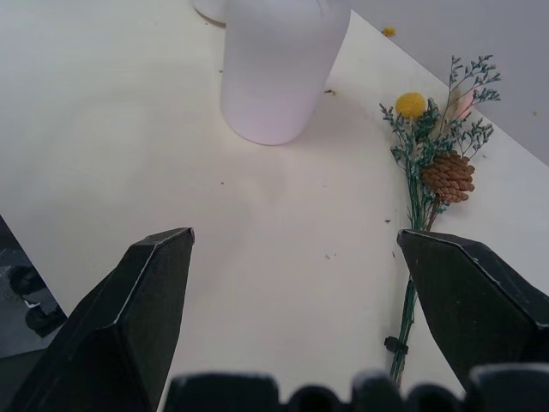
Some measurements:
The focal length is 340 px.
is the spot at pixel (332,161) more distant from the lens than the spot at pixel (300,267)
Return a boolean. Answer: true
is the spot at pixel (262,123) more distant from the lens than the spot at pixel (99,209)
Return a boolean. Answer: true
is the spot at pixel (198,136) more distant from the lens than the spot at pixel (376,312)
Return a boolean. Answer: true
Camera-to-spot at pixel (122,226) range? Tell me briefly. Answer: 8.7 in or so.
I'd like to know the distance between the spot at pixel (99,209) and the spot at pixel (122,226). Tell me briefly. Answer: Looks like 0.7 in.
